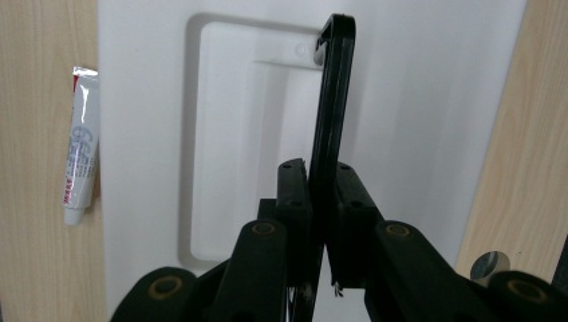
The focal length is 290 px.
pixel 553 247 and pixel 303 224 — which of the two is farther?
pixel 553 247

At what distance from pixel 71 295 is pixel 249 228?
0.322 metres

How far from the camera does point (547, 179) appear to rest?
0.316m

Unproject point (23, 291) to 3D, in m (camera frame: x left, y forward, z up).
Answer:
(0.254, 0.284, -0.128)

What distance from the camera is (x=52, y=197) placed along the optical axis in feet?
0.872

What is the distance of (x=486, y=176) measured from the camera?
1.009 ft

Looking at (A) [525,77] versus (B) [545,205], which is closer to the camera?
(A) [525,77]

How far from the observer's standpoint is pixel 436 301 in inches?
1.92

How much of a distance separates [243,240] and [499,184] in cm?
34.4

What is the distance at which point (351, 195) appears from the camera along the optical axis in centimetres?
8.1

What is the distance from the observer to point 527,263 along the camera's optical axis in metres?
0.340

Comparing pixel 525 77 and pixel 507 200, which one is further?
pixel 507 200

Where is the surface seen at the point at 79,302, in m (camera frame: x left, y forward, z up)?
(0.207, 0.293, -0.144)

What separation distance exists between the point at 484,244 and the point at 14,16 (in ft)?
1.632

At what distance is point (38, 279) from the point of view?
0.926 feet

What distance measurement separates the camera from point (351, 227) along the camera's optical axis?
0.243ft

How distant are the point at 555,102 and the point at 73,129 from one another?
45.9 cm

